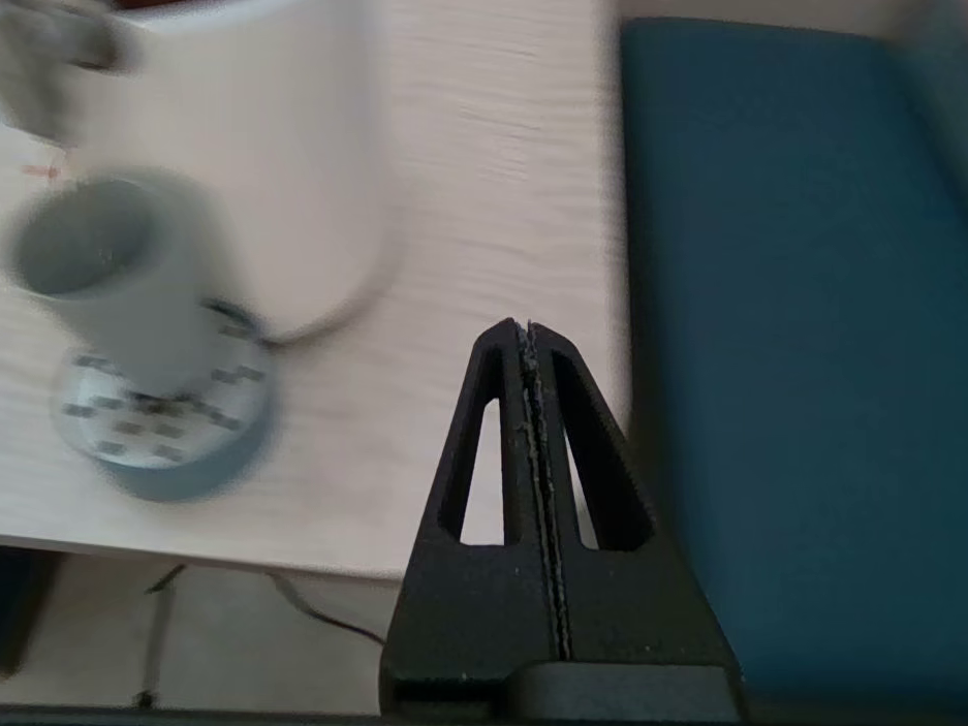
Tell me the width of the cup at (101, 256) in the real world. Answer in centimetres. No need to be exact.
About 7 cm, judging by the image.

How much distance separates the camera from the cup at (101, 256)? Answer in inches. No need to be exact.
Roughly 14 in from the viewpoint.

